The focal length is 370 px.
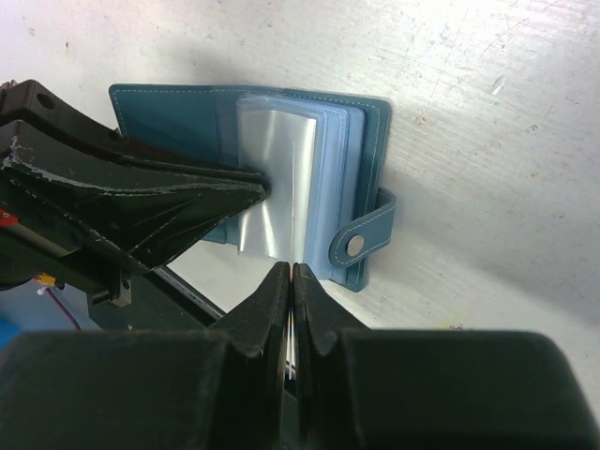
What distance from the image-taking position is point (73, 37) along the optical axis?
0.280m

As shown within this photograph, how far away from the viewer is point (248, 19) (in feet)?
0.626

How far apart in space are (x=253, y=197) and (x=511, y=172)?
0.127 metres

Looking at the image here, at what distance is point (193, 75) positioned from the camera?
226mm

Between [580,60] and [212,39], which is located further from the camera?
[212,39]

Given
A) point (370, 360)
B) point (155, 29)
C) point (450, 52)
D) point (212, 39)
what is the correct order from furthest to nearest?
point (155, 29), point (212, 39), point (450, 52), point (370, 360)

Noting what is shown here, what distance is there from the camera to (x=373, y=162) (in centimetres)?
17.5

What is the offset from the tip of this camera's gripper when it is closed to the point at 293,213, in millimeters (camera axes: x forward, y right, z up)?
(57, 1, 25)

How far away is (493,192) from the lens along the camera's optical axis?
0.155m

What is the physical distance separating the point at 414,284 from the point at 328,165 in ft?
0.248

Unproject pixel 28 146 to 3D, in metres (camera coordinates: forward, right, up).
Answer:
(0.139, -0.102, 0.029)

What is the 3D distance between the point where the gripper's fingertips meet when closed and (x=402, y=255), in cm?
6.9

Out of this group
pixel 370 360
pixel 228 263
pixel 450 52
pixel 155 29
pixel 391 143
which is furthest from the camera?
pixel 228 263

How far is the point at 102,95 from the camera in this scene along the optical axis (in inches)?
11.21

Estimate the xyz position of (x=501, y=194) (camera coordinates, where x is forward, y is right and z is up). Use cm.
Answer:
(15.3, 8.5, 1.2)

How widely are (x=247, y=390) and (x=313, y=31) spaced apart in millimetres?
169

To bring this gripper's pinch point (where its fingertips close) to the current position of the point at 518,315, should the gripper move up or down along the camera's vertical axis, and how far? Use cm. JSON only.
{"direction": "down", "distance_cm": 2.3}

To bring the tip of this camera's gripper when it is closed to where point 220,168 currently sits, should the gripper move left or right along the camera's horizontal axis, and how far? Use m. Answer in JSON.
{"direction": "left", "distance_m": 0.039}

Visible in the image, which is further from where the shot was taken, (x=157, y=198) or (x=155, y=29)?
(x=155, y=29)

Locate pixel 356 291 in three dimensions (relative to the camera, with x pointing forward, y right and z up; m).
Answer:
(0.209, 0.033, -0.038)

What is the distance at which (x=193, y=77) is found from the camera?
0.741 ft

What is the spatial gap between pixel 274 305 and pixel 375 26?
12.9 centimetres

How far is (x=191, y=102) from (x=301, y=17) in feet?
0.241

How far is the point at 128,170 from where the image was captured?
0.563ft

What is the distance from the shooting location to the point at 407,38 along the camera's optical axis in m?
0.152

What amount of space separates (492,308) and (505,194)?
56mm

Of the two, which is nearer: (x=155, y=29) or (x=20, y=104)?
(x=20, y=104)
